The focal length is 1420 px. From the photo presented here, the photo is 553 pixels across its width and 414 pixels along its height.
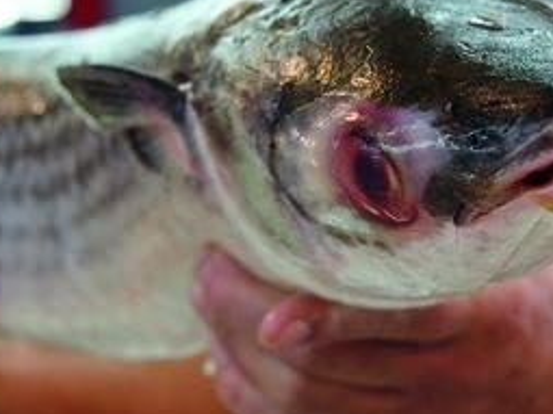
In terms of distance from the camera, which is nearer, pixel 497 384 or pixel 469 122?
pixel 469 122

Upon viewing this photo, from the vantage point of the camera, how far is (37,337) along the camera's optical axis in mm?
1012

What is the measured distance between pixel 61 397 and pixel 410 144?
90cm

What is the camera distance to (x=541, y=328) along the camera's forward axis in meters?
0.84

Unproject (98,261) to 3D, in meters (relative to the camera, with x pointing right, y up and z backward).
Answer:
(-0.11, -0.03, -0.90)

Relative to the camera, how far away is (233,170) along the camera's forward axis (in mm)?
682

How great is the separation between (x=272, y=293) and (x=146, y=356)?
0.23 metres

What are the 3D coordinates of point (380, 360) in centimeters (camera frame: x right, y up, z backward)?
(6, -9, -79)

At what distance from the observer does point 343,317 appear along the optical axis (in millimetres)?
730

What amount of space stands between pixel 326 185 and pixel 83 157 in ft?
1.12

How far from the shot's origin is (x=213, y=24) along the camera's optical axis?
2.40ft

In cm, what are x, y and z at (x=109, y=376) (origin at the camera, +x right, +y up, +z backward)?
(-16, -17, -142)

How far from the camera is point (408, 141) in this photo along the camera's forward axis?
0.54 metres

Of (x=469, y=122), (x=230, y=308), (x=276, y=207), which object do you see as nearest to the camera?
(x=469, y=122)

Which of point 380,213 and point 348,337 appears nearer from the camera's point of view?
point 380,213

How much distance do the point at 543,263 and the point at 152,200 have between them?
31 cm

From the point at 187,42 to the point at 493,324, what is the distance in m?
0.23

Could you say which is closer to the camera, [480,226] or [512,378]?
[480,226]

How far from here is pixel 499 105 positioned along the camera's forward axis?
0.52 m

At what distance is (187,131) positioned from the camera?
2.42ft

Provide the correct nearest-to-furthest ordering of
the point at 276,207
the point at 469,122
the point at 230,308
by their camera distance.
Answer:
1. the point at 469,122
2. the point at 276,207
3. the point at 230,308

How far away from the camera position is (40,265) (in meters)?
0.96

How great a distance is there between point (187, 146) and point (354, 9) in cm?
17
